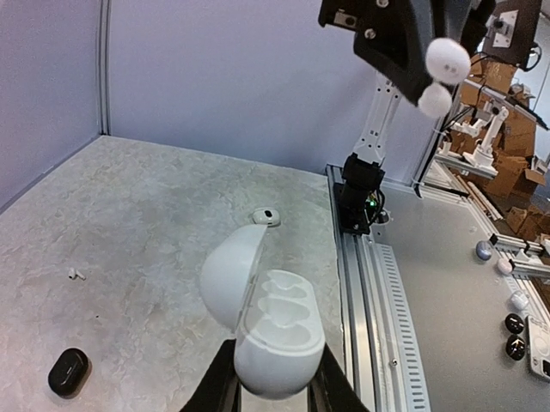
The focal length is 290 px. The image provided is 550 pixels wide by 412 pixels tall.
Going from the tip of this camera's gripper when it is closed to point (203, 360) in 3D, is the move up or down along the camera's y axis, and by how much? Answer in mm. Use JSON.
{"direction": "down", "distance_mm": 149}

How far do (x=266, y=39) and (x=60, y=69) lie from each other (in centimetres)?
55.2

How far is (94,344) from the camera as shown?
305mm

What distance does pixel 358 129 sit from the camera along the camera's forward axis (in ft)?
2.613

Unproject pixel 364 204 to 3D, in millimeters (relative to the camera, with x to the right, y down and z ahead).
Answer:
(210, 5, 645)

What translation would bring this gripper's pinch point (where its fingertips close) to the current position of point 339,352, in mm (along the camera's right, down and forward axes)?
(93, 159, 277)

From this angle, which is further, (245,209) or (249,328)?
(245,209)

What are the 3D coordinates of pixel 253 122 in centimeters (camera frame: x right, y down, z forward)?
(-5.3, -22.7, 81.1)

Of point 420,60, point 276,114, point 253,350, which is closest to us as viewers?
point 253,350

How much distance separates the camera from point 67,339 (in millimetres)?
297

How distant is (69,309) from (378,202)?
25.28 inches

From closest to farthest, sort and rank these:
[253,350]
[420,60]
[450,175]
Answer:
[253,350], [420,60], [450,175]

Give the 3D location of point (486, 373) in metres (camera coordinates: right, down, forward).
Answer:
(0.358, 0.287, 0.340)

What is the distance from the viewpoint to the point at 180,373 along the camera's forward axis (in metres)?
0.307

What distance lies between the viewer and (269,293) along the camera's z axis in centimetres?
8.7

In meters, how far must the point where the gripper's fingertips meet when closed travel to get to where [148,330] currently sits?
0.327

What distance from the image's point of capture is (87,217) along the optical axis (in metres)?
0.495

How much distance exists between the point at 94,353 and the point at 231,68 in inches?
28.30

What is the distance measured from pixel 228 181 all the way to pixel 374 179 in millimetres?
336

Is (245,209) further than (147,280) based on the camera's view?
Yes

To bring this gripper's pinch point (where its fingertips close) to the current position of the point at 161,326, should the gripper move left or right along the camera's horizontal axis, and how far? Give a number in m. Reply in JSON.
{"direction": "left", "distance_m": 0.152}

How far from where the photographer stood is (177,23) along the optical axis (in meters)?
0.672

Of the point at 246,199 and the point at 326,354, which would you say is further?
the point at 246,199

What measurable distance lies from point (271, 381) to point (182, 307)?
1.201 feet

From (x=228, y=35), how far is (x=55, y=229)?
0.620 m

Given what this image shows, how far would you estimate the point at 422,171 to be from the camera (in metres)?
0.821

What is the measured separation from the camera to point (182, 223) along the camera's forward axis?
54.1cm
